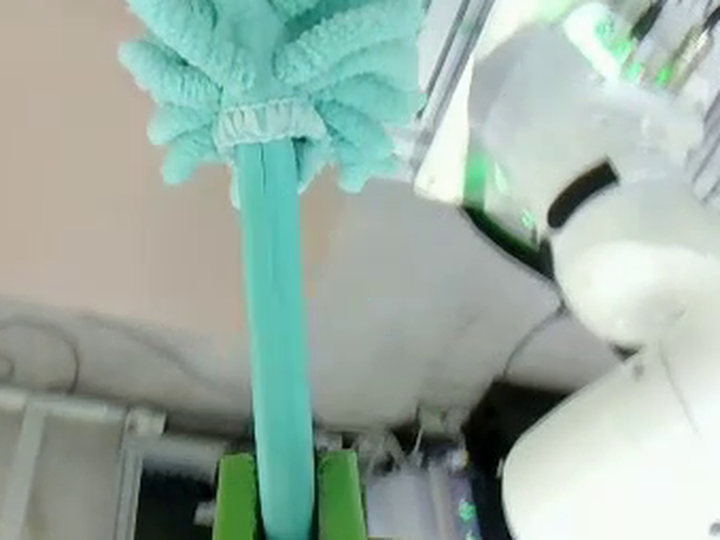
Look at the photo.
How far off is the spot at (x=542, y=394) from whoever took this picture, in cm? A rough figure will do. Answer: 208 centimeters
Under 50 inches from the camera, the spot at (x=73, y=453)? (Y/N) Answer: N
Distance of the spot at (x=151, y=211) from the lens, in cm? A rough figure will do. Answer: 51 centimeters
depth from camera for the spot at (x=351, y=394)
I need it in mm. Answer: 2022 millimeters
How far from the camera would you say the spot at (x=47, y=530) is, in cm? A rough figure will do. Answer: 240 centimeters
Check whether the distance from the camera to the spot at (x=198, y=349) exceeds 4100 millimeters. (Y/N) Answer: N
